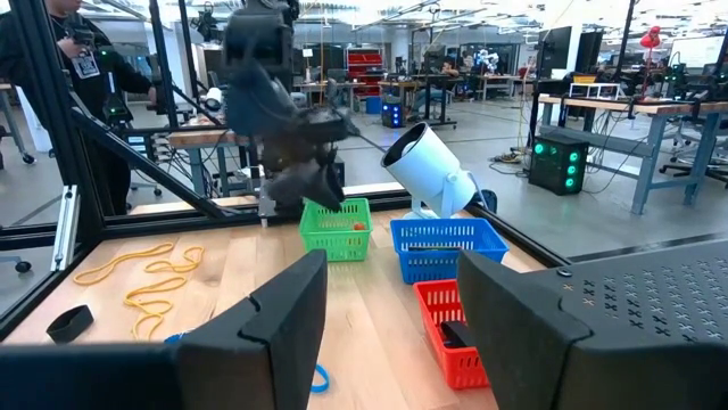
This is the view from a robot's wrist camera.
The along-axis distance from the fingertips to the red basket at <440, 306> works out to 25.9 cm.
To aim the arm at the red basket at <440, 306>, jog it 7.9 cm to the right and 20.5 cm down.
